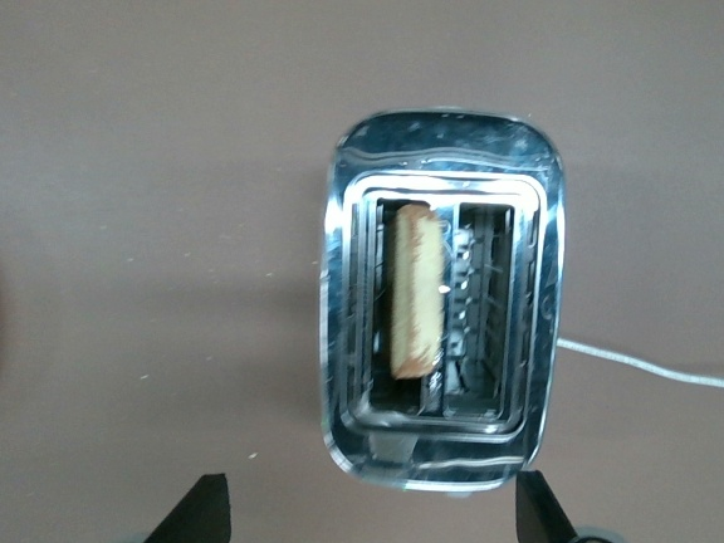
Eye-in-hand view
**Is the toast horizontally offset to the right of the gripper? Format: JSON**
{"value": true}

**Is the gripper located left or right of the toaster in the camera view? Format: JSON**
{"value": "left"}

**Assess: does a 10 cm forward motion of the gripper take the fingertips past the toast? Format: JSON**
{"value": false}

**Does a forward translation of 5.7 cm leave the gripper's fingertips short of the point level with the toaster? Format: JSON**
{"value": true}

